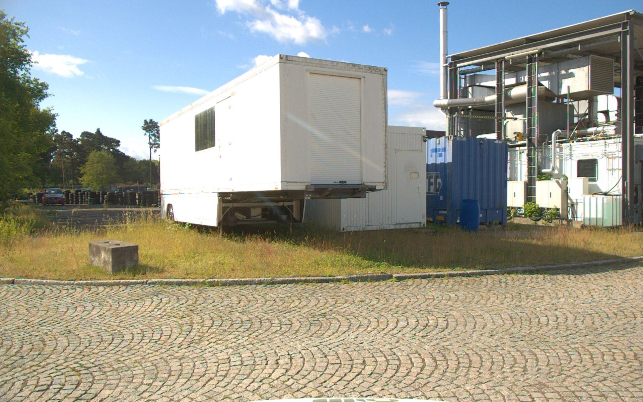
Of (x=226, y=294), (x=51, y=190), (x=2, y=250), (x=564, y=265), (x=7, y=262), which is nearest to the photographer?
(x=226, y=294)

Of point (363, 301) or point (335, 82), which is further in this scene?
point (335, 82)

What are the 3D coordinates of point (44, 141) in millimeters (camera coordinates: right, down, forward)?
(-17713, -3379, 33902)

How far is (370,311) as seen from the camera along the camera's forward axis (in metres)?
6.93

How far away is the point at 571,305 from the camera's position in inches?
278

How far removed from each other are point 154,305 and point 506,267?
241 inches

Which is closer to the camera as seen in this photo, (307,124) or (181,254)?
(307,124)

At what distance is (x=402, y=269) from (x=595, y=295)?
3.15 meters

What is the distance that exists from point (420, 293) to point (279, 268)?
9.31 feet

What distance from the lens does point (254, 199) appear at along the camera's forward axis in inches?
512

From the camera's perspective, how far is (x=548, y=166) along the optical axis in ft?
69.5

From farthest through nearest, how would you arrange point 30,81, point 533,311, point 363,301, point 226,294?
point 30,81 > point 226,294 > point 363,301 > point 533,311

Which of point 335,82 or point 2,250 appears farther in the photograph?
point 2,250

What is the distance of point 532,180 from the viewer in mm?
21289

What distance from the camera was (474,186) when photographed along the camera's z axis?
1716 cm

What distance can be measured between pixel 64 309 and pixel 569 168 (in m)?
18.4

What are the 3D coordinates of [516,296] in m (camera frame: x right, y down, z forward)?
(2.69, 1.34, 7.66)

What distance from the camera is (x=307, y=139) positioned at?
10.4 m

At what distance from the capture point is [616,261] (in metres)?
10.7

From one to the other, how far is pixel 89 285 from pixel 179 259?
6.88 ft

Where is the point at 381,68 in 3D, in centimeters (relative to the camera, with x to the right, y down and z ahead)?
(114, -257, 1125)

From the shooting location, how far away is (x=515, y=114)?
23046mm

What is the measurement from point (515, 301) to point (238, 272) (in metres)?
4.65
